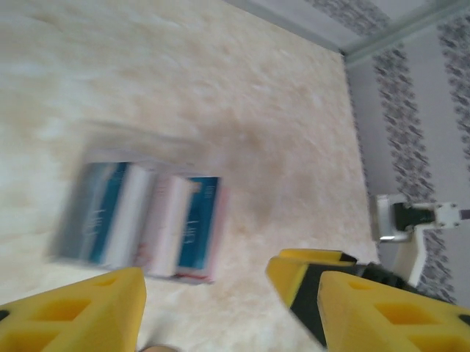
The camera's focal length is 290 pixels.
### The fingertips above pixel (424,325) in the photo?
yes

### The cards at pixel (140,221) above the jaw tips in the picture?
yes

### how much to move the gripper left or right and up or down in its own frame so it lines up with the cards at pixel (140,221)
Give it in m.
0.076 meters to the left, then 0.065 meters down

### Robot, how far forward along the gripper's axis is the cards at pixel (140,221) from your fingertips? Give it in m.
0.129 meters

